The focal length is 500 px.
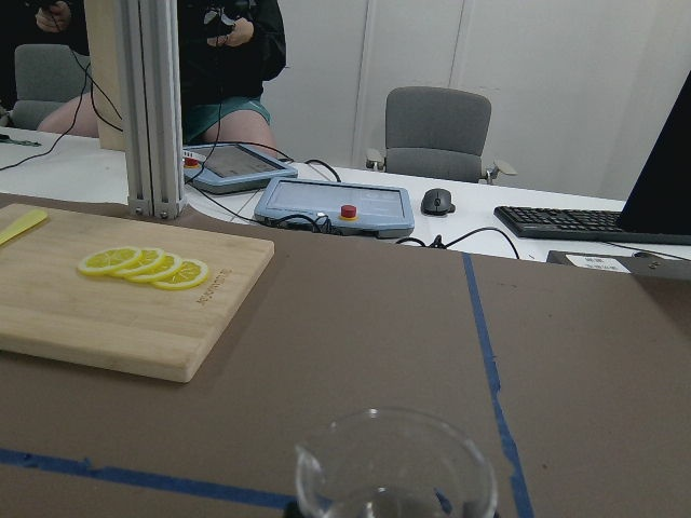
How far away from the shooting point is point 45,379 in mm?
369

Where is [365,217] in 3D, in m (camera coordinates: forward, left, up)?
(0.930, -0.035, 0.074)

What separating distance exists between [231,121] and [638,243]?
1086mm

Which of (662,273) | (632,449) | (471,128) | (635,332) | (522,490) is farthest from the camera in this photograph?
(471,128)

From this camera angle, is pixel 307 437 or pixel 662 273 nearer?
pixel 307 437

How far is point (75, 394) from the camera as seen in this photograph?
0.36 meters

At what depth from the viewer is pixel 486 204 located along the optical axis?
1156 millimetres

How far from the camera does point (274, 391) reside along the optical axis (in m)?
0.38

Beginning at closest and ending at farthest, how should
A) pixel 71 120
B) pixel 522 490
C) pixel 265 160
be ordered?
1. pixel 522 490
2. pixel 265 160
3. pixel 71 120

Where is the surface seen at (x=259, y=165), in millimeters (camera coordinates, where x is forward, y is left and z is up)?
(1157, 202, 213)

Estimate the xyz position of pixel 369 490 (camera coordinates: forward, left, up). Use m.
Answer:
(0.283, -0.013, -0.132)

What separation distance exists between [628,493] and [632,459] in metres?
0.04

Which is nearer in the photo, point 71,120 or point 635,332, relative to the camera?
point 635,332

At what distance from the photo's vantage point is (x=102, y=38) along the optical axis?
1169 mm

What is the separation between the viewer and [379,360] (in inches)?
16.82

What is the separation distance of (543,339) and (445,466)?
21.5cm

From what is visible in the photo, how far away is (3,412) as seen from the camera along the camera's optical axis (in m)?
0.34

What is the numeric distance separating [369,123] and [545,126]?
2.808 ft

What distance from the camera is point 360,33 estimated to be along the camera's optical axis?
7.562 ft

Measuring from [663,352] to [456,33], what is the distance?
83.40 inches

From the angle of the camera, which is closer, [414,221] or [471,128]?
[414,221]

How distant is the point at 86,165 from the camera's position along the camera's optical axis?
1.15 meters

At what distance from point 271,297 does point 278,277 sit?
0.04 m
